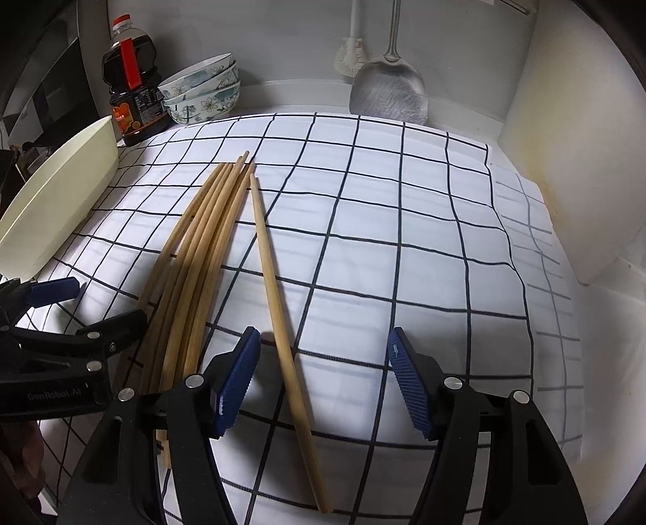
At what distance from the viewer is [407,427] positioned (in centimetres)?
9.8

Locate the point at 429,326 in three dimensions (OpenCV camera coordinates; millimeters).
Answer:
(58, 28, 126)

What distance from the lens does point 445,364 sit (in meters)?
0.114

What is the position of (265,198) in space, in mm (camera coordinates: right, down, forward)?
(-46, -60, 185)

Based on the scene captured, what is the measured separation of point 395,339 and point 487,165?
217 millimetres

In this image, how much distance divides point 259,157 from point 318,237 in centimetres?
12.3

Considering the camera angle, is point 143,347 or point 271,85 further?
point 271,85

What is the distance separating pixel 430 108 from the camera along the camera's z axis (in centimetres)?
28.7

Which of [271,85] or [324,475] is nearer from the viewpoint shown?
[324,475]

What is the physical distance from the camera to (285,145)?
0.222 metres

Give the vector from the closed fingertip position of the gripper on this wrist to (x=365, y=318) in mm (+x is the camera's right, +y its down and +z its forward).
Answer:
(21, -14, 2)

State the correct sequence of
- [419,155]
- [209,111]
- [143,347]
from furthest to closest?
[209,111]
[419,155]
[143,347]

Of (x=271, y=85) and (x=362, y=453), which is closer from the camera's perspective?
(x=362, y=453)

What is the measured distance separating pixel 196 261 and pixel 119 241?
10.3cm

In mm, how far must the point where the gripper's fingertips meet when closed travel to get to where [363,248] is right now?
64

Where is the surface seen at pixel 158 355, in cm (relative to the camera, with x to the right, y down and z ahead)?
(-9.4, 4.5, 11.2)

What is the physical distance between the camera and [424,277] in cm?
14.3

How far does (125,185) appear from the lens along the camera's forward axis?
0.697 ft

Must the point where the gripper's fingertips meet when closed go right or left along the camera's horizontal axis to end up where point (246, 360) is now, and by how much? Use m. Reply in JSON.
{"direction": "left", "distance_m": 0.033}

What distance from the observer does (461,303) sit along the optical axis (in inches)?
5.16

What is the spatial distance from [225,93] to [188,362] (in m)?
0.321

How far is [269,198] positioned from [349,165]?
3.13 inches

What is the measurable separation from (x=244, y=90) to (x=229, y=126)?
0.470 ft

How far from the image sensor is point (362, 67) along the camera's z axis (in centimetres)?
20.9

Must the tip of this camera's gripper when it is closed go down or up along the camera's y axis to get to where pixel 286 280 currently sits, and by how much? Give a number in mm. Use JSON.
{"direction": "up", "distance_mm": 33}

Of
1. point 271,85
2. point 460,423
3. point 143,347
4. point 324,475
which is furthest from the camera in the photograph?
point 271,85

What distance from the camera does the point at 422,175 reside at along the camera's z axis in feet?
0.663
